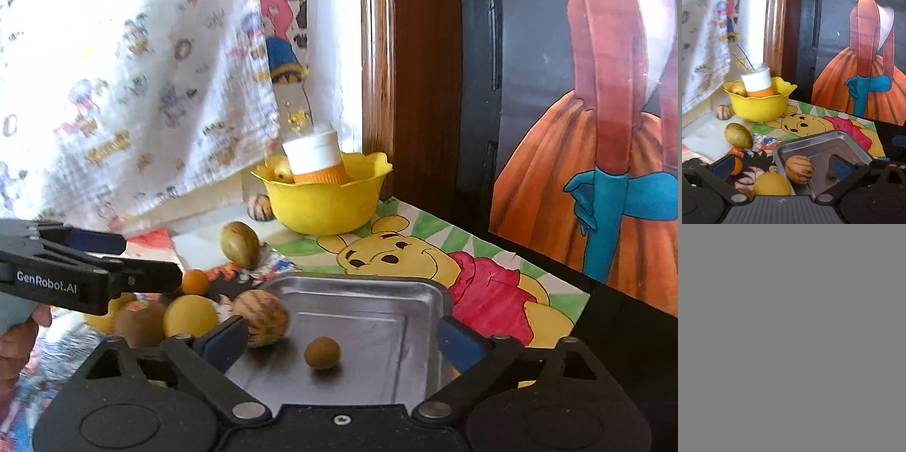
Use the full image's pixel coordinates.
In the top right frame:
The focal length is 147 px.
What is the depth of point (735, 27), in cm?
41.2
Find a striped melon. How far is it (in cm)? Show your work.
Position in the image: (799, 169)
Opposite edges: (784, 169), (813, 169)
Apparent size = 813 - 784 = 29 px
Physical size: about 4.9 cm
Distance = focal length * physical size / apparent size = 147 * 4.9 / 29 = 24.8 cm
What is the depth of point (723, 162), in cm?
11.7
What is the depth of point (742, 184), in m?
0.243
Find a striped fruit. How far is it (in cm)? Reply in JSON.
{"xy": [724, 112], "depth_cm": 41.9}
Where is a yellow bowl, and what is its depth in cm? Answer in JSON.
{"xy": [759, 106], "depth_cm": 37.6}
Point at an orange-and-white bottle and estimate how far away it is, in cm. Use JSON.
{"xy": [758, 80], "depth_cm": 38.1}
